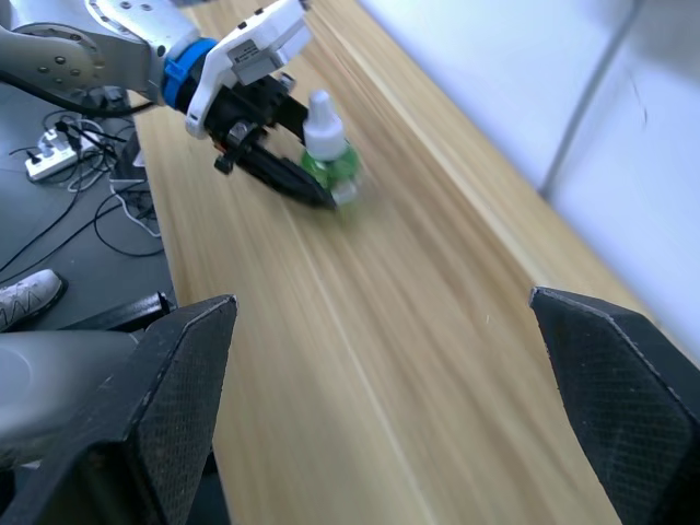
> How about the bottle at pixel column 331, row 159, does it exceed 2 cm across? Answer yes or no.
Yes
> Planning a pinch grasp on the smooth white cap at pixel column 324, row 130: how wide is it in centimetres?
2.5
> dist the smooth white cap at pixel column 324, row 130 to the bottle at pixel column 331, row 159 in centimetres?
2.1
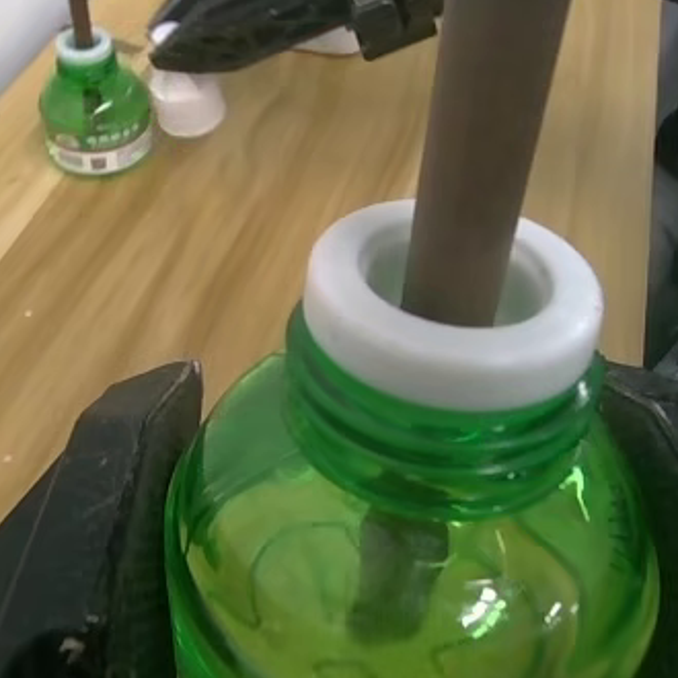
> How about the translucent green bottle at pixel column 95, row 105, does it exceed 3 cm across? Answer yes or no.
Yes
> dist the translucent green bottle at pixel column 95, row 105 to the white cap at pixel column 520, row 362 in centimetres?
29.2
